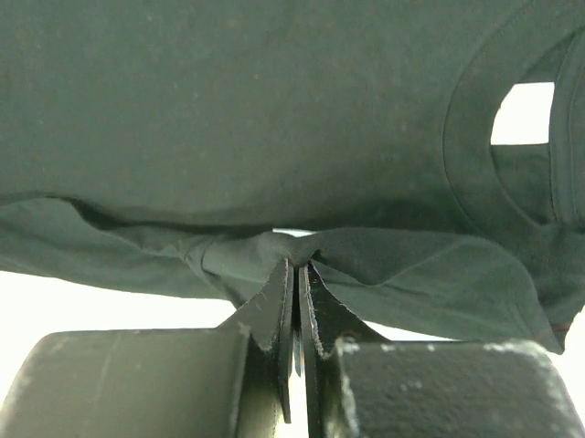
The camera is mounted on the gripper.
Of the spot at pixel (552, 224) and the spot at pixel (182, 405), the shallower in depth is the spot at pixel (182, 405).
Of the spot at pixel (554, 44) and the spot at pixel (37, 14), the shallower in depth is the spot at pixel (554, 44).
Of the spot at pixel (35, 86) and the spot at pixel (420, 140), the shallower in depth is the spot at pixel (420, 140).
The spot at pixel (427, 210) has a depth from the camera of 233 mm.
